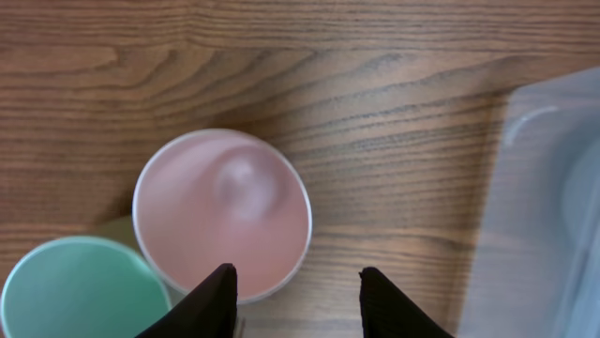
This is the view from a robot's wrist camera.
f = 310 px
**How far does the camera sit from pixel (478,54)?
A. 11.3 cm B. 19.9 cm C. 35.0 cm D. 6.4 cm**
B.

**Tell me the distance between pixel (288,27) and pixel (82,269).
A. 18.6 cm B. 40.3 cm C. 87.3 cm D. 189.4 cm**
A.

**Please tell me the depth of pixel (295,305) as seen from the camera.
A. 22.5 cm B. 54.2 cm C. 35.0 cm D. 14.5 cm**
A.

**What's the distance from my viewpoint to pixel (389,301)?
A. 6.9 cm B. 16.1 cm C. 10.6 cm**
A.

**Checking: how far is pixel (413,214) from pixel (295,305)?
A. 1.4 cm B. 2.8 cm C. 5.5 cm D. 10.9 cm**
D.

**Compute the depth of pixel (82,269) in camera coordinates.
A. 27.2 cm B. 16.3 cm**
B.

